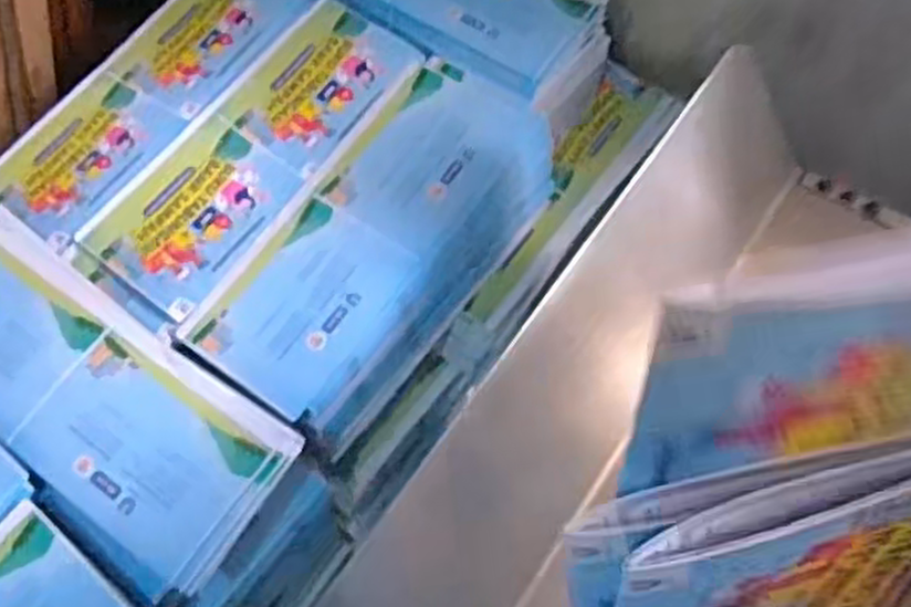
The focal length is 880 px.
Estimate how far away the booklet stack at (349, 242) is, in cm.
72.0
